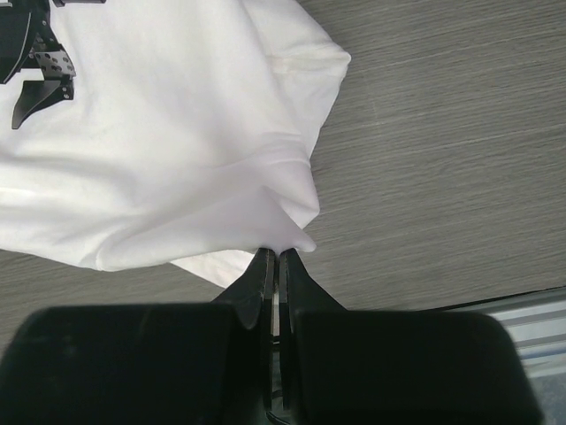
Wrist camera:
| depth to the spot at pixel (238, 294) | 91 millimetres. |
| the spot at pixel (139, 164) camera depth | 249 millimetres. |
| deeper object, the spot at pixel (50, 267) vs the spot at pixel (42, 75) | The spot at pixel (50, 267). |
| viewer distance to the spot at pixel (326, 68) | 237 millimetres. |
